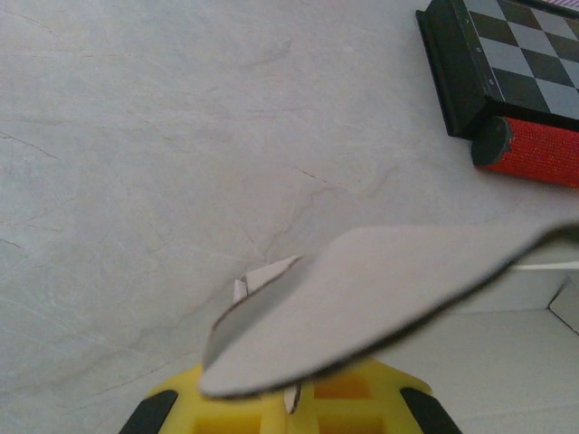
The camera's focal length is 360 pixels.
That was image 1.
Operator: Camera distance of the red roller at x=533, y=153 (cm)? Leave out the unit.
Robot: 24.9
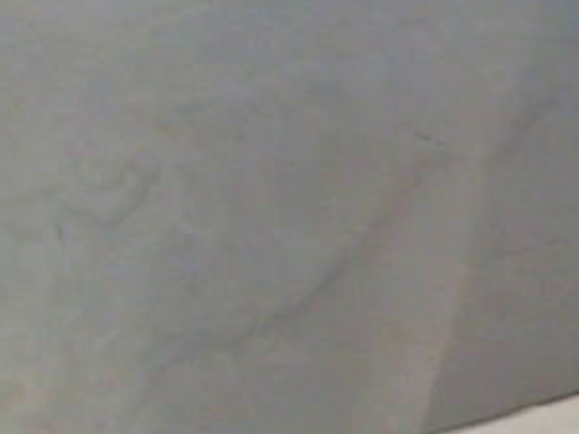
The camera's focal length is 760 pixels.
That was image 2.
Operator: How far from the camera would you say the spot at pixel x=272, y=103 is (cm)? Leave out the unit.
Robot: 44.6
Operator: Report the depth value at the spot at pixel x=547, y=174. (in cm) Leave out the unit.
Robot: 33.8
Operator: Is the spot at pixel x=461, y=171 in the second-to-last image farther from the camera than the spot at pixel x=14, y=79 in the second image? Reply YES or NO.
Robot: NO
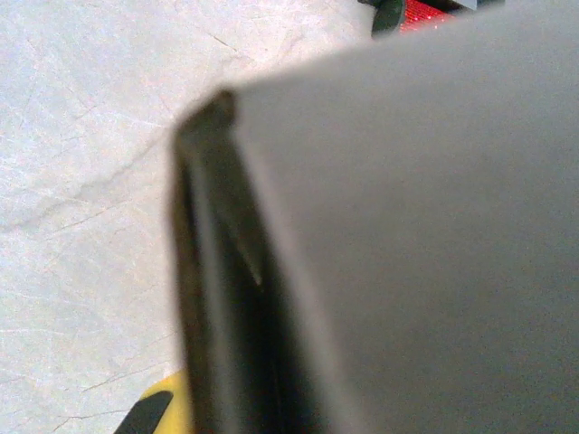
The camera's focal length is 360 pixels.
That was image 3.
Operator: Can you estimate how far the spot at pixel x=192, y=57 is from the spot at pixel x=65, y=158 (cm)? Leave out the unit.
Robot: 10.4
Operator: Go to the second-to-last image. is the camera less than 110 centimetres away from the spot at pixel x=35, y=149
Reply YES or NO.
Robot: YES
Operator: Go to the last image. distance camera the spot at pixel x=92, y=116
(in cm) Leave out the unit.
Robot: 21.1
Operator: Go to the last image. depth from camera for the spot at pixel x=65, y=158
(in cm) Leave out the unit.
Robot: 20.5
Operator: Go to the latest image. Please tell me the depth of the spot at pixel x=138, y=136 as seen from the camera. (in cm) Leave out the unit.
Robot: 22.3
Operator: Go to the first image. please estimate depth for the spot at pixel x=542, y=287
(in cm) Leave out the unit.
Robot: 22.3
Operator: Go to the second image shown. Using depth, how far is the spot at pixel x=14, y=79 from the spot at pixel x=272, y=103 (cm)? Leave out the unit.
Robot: 24.9
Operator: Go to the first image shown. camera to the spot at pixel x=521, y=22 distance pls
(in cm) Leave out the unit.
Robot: 32.9
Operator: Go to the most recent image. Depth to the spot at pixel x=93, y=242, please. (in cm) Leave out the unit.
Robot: 21.3
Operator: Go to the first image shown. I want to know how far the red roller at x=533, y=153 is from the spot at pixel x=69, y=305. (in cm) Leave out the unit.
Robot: 30.1
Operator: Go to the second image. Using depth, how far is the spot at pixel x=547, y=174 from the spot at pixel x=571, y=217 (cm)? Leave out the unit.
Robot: 2.3
